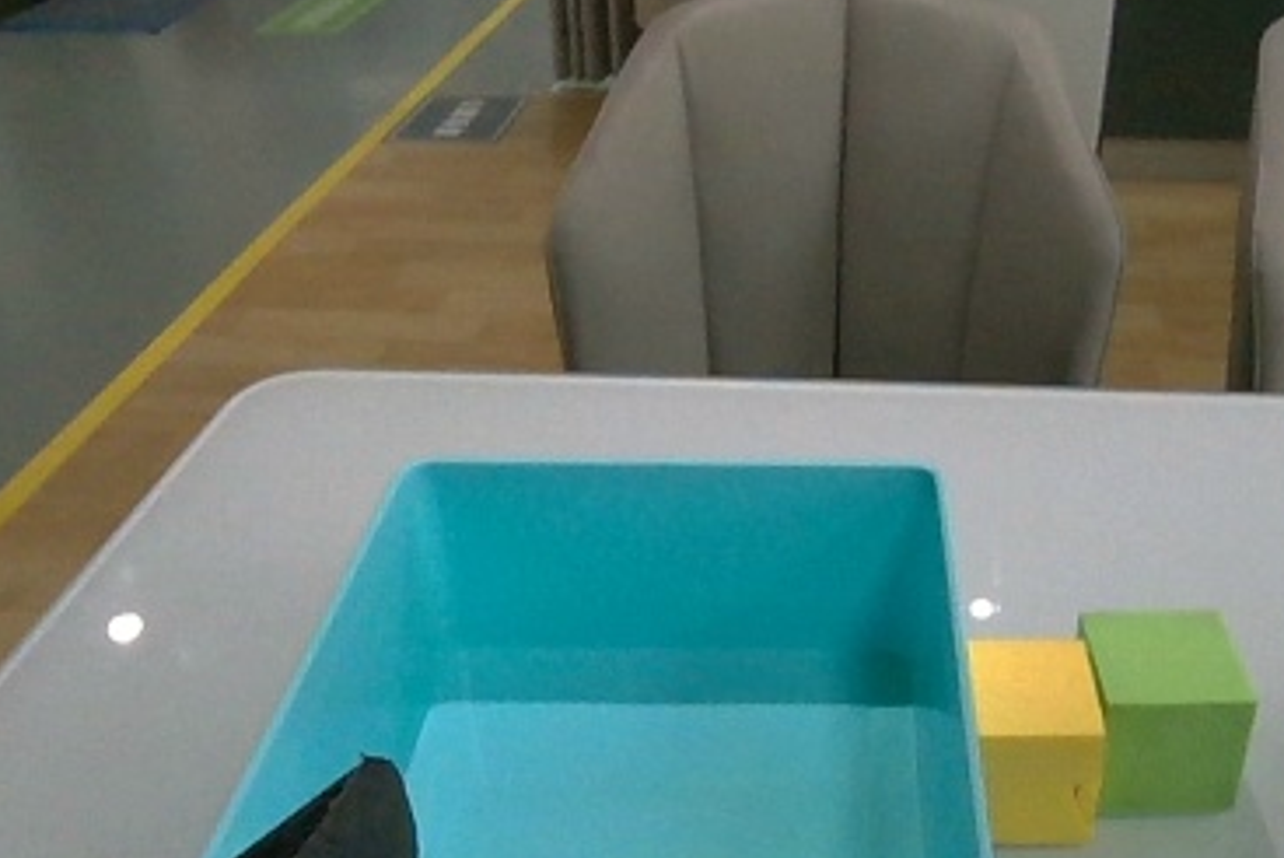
<question>What gripper opening do I need for the block located at (1177, 695) (centimetres)?</question>
<answer>5.9</answer>
<question>What's the distance to the block located at (1177, 695) from the camera position (centimetres)?</question>
<answer>54.3</answer>
